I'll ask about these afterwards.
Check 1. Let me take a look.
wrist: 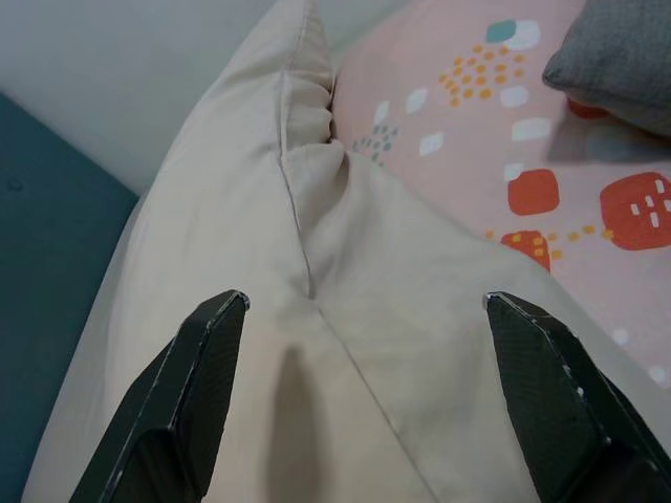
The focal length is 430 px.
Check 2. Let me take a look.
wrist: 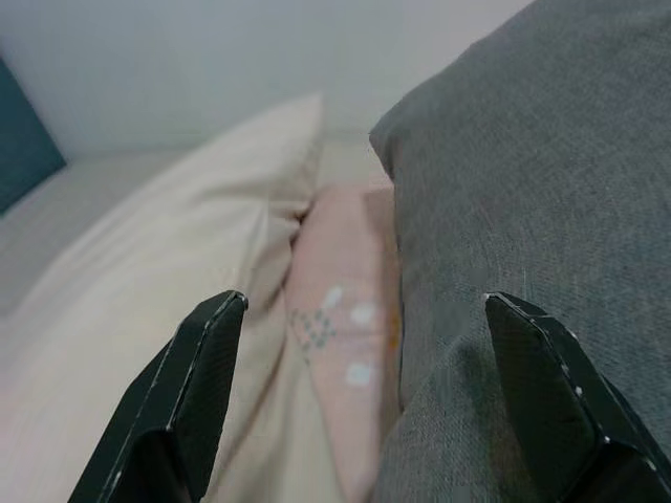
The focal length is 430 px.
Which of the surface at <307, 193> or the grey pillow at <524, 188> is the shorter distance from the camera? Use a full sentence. Comparing the surface at <307, 193> with the grey pillow at <524, 188>, the nearer to the camera is the grey pillow at <524, 188>.
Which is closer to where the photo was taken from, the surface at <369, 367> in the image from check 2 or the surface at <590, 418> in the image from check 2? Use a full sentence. Between the surface at <369, 367> in the image from check 2 and the surface at <590, 418> in the image from check 2, the one closer to the camera is the surface at <590, 418> in the image from check 2.
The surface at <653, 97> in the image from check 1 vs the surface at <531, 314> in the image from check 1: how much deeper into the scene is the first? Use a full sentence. The depth gap between the surface at <531, 314> in the image from check 1 and the farther surface at <653, 97> in the image from check 1 is 10.3 cm.
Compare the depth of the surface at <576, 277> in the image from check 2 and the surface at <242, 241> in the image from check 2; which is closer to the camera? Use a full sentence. When the surface at <576, 277> in the image from check 2 and the surface at <242, 241> in the image from check 2 are compared by distance to the camera, the closer is the surface at <576, 277> in the image from check 2.
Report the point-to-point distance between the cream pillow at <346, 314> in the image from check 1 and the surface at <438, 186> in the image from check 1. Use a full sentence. The real-world distance between the cream pillow at <346, 314> in the image from check 1 and the surface at <438, 186> in the image from check 1 is approximately 14.4 cm.
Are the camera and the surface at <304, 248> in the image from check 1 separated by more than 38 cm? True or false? False.
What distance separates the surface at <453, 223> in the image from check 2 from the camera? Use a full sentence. The estimated depth of the surface at <453, 223> in the image from check 2 from the camera is 19.6 cm.
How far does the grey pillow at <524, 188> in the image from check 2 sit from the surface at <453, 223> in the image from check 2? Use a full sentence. Taking depth into account, the surface at <453, 223> in the image from check 2 and the grey pillow at <524, 188> in the image from check 2 are 3.8 cm apart.
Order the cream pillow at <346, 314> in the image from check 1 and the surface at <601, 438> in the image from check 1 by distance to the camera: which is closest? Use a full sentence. Between the cream pillow at <346, 314> in the image from check 1 and the surface at <601, 438> in the image from check 1, the one that comes first in depth is the surface at <601, 438> in the image from check 1.
